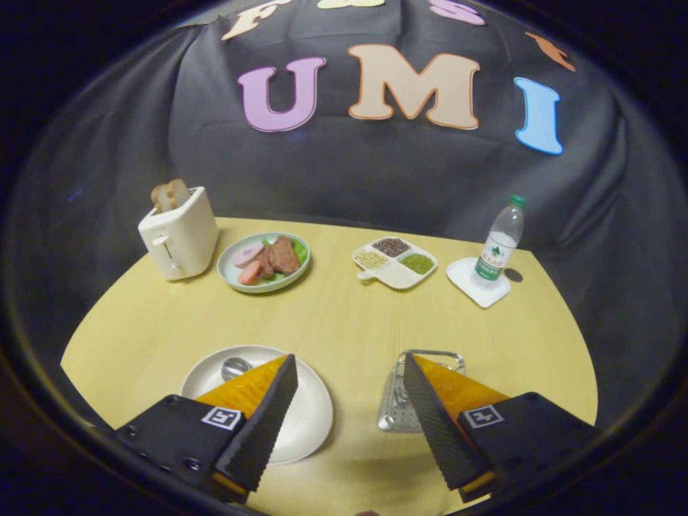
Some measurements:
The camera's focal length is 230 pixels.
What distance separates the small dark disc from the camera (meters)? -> 0.47
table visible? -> yes
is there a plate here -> yes
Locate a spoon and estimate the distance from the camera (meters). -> (235, 367), 0.28 m
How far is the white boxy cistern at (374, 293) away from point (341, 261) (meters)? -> not visible
